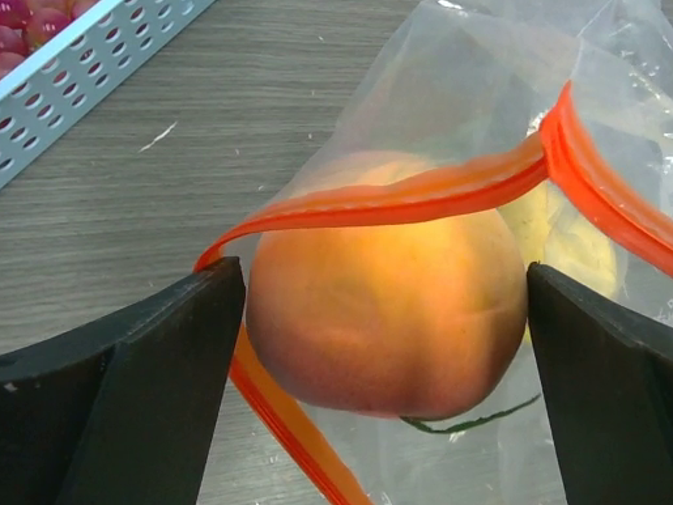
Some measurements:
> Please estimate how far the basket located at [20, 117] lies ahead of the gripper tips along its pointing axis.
8.7 cm ahead.
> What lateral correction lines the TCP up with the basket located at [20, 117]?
Estimate: 15.7 cm to the left.
